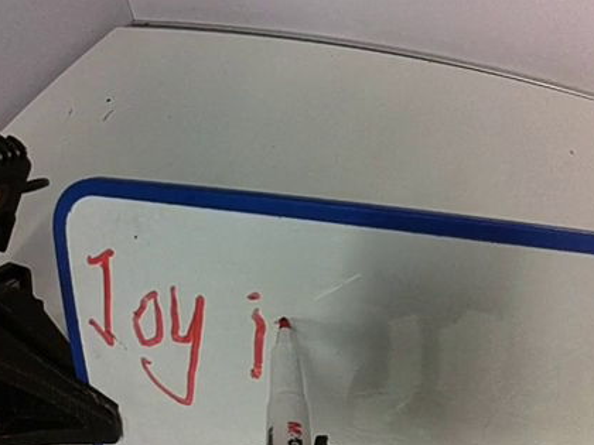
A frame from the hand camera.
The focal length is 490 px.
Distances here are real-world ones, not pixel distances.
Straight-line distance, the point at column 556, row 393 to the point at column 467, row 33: forty-nine centimetres.
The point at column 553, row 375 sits thirteen centimetres from the camera.
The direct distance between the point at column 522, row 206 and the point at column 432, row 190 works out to eight centimetres.
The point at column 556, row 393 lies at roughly thirteen centimetres from the camera.
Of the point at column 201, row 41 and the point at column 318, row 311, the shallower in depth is the point at column 318, row 311.
